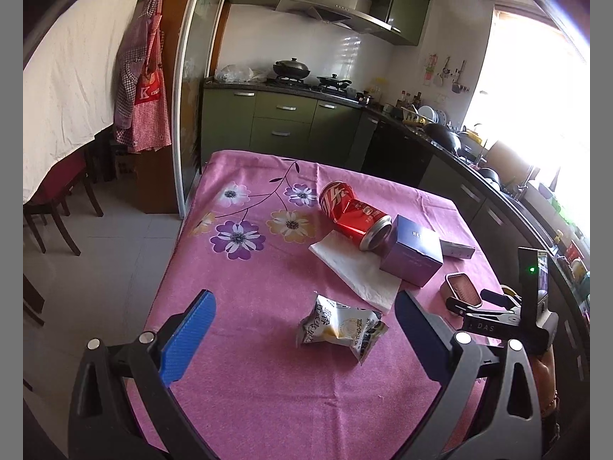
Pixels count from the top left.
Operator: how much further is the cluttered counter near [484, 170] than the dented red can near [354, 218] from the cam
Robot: 551 mm
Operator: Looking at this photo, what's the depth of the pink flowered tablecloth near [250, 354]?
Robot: 174 mm
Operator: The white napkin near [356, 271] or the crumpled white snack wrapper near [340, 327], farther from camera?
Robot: the white napkin
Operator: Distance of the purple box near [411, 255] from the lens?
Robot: 258 mm
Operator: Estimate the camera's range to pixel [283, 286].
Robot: 241 mm
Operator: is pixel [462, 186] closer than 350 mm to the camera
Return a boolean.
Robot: false
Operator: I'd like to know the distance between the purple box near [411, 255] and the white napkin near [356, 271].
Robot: 76 mm
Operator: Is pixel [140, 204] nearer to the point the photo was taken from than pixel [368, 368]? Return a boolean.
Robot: false
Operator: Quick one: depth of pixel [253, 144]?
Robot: 1596 mm
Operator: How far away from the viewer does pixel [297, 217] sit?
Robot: 341 mm
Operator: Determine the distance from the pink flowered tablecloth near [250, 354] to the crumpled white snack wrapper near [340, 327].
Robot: 87 mm
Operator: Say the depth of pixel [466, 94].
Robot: 1059 mm
